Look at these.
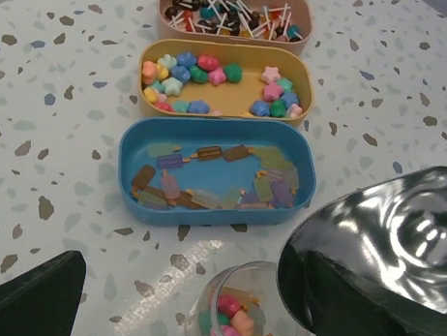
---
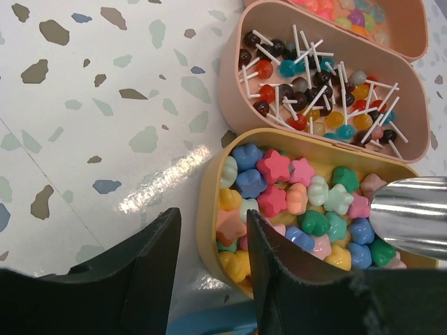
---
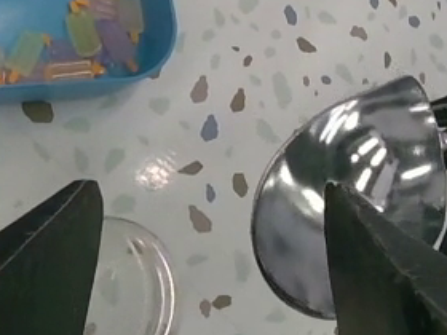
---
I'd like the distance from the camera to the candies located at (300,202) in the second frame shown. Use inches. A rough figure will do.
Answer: 8
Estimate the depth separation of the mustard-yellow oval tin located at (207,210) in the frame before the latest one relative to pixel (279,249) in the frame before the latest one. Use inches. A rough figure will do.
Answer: 3
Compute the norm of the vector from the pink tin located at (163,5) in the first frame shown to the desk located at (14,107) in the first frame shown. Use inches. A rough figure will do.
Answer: 8
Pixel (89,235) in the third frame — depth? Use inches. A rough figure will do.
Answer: 5
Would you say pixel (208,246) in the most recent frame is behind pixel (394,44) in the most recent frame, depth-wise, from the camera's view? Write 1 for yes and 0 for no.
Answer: 0
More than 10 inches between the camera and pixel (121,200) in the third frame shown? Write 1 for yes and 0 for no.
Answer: 1
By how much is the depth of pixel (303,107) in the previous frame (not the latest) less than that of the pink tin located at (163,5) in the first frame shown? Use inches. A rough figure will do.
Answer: 10
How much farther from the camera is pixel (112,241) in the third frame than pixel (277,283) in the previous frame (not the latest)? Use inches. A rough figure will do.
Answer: 12
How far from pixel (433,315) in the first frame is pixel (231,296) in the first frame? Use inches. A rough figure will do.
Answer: 10
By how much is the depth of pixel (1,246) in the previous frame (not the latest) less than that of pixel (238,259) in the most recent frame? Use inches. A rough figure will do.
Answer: 10
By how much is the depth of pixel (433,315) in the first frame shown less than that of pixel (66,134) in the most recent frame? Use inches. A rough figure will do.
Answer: 11
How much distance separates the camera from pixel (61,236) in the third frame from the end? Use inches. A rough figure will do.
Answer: 14
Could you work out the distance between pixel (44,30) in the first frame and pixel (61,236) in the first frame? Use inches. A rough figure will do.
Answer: 10
